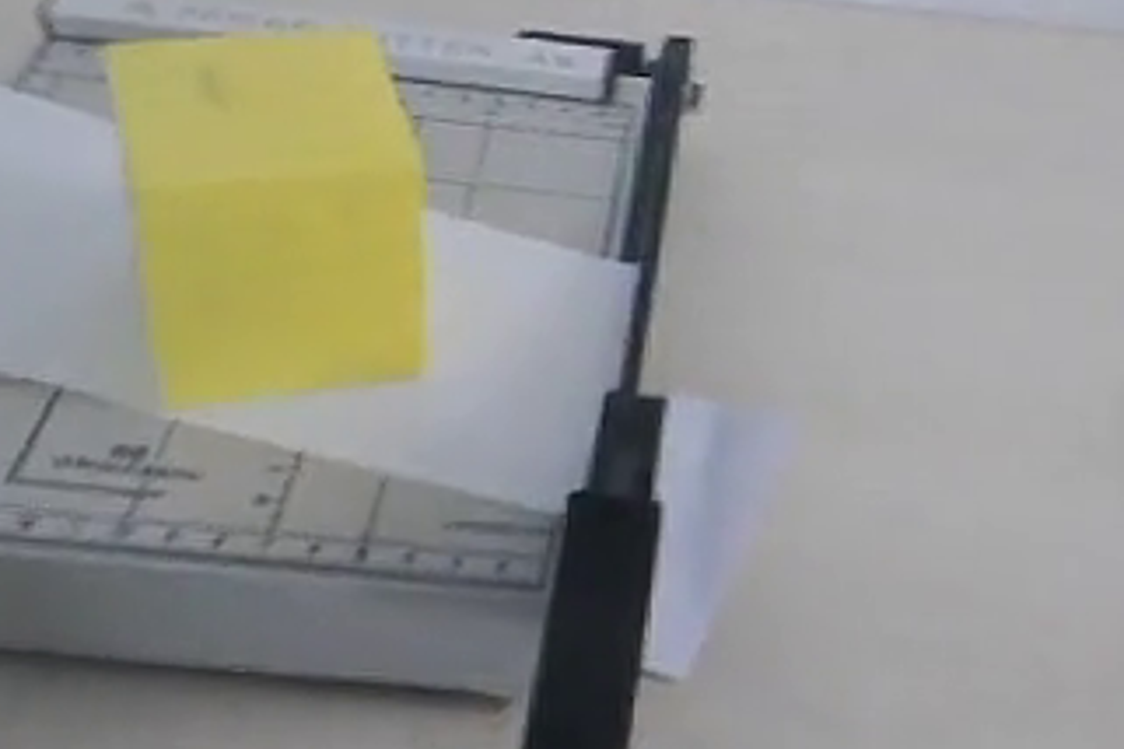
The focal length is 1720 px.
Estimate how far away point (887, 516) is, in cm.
45.0
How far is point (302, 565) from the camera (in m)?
0.367
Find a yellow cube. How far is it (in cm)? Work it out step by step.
Location: (271, 155)
Edge pixels: (254, 37), (301, 391)
Apparent size = sqrt((301 - 254)^2 + (391 - 37)^2) = 357 px
Real size: about 8.1 cm
Depth = focal length * real size / apparent size = 1720 * 8.1 / 357 = 39.0 cm
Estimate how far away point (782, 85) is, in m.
0.600
